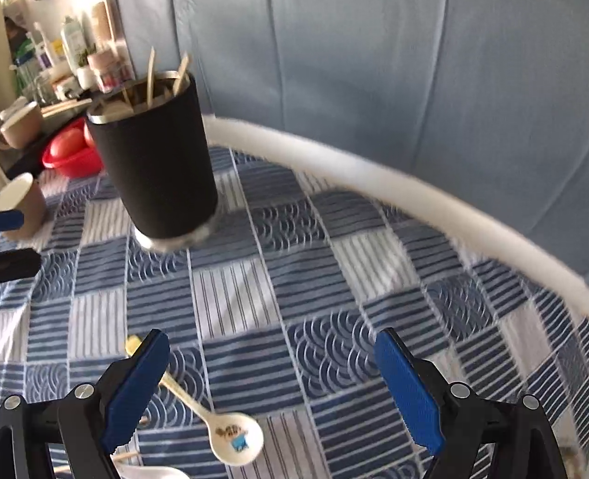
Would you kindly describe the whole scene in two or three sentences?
The surface is covered with a blue and white patchwork-style patterned cloth, with a grey panelled backdrop behind it. A black container with wooden sticks poking out of the top stands towards the left, near a red bowl and assorted bottles and jars. In the foreground, a pale spoon with a small coloured design in its bowl lies near the gripper's fingers.
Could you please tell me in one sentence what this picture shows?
A gripper's two dark fingers with blue pads reach over a blue and white patterned cloth, where a pale spoon lies and a black cylindrical container stands.
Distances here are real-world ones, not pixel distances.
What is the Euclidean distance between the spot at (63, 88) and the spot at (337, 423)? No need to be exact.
85 cm
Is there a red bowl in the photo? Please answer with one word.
Yes
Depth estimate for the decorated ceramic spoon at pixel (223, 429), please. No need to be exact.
18 cm
